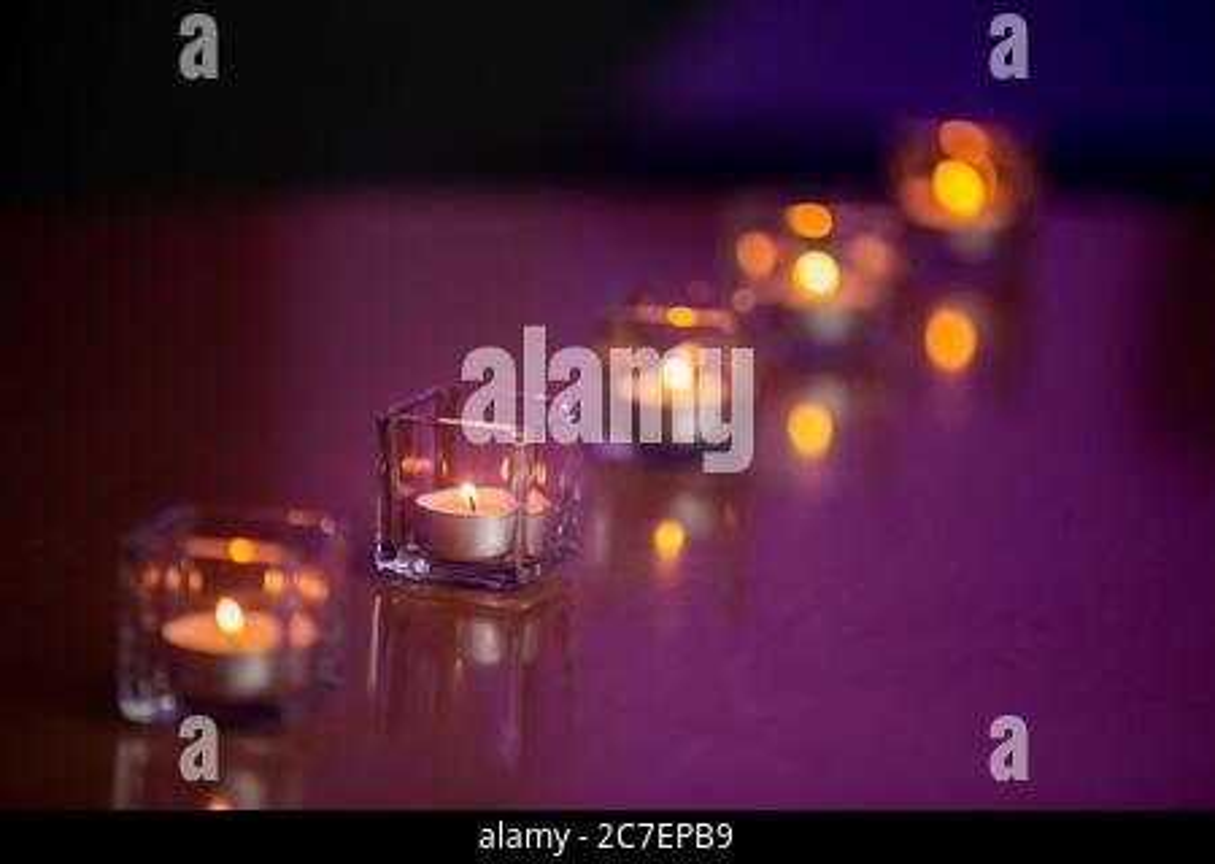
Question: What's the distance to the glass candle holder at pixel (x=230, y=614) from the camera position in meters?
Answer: 0.810 m

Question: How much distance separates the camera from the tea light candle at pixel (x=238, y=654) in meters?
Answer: 0.800 m

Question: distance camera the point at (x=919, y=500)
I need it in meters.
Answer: 1.050 m

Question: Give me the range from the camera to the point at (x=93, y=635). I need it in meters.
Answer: 0.874 m

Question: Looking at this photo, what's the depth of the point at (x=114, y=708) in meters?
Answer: 0.824 m

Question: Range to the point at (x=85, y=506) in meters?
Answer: 0.988 m

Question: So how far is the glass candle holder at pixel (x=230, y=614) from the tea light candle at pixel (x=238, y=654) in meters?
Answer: 0.014 m

